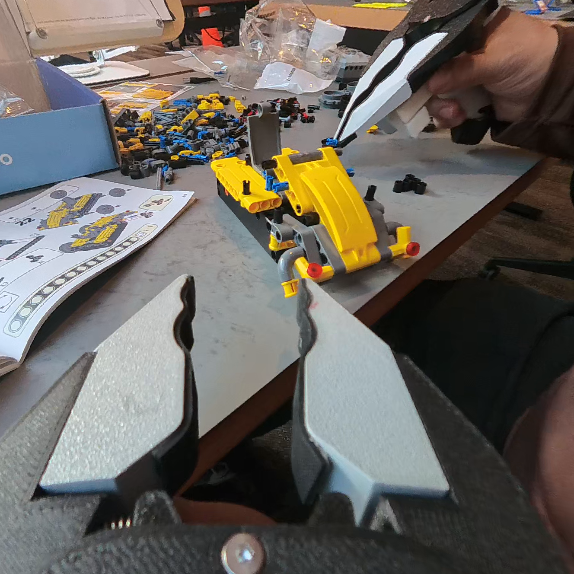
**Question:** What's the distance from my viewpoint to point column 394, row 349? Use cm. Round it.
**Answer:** 34 cm

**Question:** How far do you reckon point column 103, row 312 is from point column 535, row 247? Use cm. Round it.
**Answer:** 174 cm

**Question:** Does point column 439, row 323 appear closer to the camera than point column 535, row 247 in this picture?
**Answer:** yes

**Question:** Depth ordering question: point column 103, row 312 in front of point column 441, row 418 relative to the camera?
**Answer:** no

